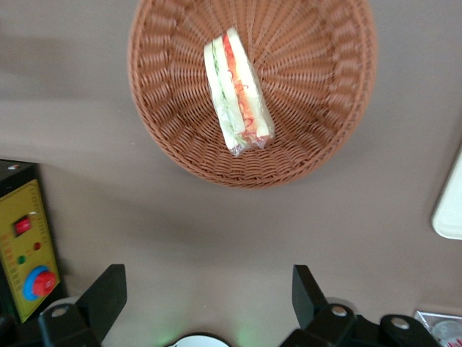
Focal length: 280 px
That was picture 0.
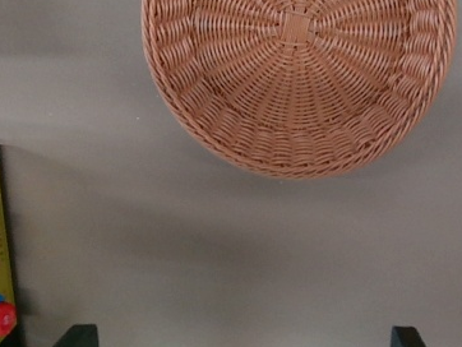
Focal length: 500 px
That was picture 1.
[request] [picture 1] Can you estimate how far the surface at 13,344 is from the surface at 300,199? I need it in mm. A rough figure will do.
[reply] 444 mm
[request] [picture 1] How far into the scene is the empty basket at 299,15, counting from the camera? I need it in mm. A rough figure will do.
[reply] 497 mm
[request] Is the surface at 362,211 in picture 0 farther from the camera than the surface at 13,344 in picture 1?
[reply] no
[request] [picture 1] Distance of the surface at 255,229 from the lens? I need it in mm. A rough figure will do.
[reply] 601 mm
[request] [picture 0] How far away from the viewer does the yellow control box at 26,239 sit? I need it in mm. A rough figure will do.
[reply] 465 mm
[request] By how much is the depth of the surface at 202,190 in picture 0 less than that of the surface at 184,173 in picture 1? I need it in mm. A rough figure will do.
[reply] 124 mm
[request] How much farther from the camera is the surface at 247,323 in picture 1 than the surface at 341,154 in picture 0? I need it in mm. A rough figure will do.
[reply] 232 mm
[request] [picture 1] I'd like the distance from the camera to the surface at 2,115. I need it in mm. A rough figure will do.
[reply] 610 mm
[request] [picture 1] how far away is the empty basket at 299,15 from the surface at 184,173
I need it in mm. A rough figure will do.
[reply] 224 mm
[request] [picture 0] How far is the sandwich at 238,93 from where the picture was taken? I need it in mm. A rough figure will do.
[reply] 313 mm
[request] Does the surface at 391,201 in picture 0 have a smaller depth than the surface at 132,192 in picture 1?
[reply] yes
